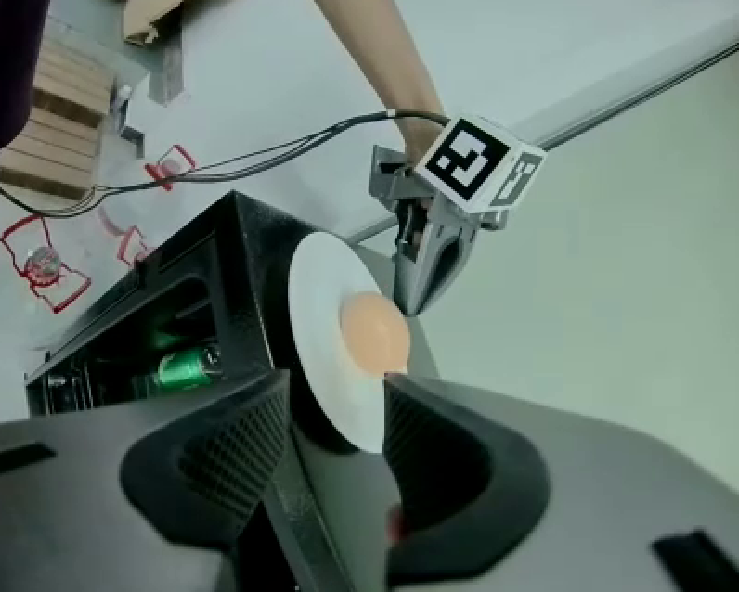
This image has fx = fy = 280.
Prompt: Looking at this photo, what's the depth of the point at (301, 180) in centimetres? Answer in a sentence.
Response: The range from the camera to the point at (301, 180) is 70.2 cm.

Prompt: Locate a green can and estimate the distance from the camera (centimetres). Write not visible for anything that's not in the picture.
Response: (173, 368), 36.4 cm

